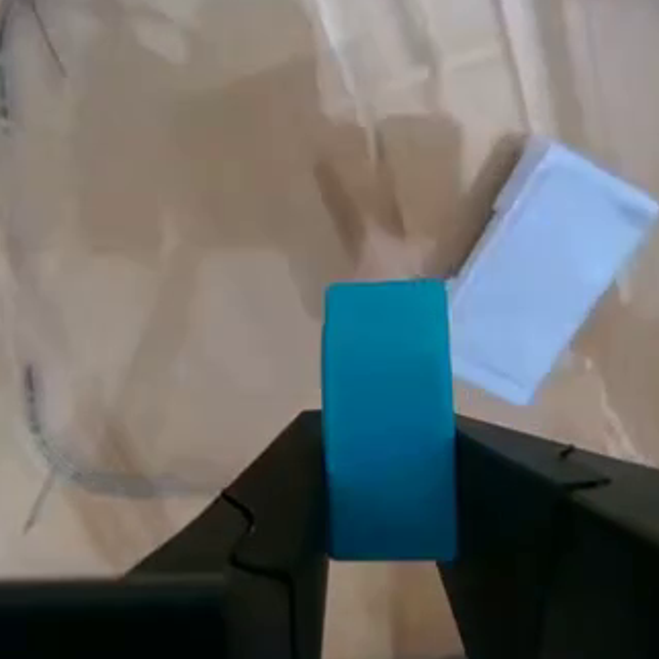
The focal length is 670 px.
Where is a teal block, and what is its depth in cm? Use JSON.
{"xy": [387, 402], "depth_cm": 8.5}
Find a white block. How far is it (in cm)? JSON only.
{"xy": [551, 269], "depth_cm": 16.7}
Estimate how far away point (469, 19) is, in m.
0.161
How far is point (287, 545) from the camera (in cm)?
6.3
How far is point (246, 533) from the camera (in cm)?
6.5
